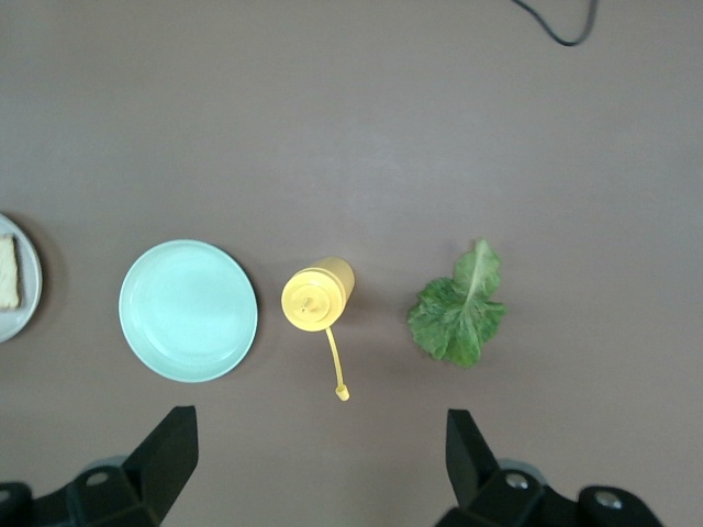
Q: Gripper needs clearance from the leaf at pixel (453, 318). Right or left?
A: left
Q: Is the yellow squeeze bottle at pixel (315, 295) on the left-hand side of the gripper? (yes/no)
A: yes
